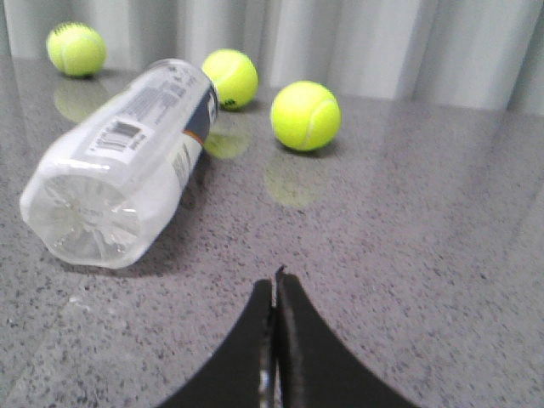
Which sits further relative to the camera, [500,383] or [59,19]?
[59,19]

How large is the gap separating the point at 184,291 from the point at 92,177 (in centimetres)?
7.6

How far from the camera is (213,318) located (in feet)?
0.689

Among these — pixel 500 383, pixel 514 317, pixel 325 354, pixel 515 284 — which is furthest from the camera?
pixel 515 284

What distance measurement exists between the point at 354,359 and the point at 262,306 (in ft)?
0.088

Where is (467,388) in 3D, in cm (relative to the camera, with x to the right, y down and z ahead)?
(8.9, 8.8, 19.1)

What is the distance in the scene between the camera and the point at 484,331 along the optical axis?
0.223 metres

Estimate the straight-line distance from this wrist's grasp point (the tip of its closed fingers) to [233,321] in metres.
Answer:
0.101

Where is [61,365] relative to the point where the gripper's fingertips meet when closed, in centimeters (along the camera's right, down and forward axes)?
(-9.0, 4.0, 6.2)

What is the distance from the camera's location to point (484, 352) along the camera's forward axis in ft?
0.690

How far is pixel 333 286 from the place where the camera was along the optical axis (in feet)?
0.787

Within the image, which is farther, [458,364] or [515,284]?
[515,284]

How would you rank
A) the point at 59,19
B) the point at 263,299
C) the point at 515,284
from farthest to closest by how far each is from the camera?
the point at 59,19
the point at 515,284
the point at 263,299

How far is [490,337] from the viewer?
22.0 cm

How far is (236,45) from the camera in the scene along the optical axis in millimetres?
607

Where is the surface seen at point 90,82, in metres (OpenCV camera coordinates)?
(-0.224, -0.139, 0.528)

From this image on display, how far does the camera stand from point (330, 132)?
39.1 cm

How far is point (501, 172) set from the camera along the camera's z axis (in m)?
0.420

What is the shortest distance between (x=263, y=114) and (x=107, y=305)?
0.333 m

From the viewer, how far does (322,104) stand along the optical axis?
37.6cm

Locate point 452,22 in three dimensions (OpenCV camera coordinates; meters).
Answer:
(0.258, -0.241, 0.593)

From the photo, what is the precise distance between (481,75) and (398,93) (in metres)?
0.121

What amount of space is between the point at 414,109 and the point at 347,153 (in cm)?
23.3

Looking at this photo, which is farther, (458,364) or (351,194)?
(351,194)

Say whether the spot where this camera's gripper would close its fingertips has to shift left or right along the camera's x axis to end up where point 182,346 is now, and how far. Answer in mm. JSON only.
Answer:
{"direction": "left", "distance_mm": 43}

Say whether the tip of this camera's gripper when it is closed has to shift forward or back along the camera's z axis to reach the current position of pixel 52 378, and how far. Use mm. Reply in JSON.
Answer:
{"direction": "forward", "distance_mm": 56}
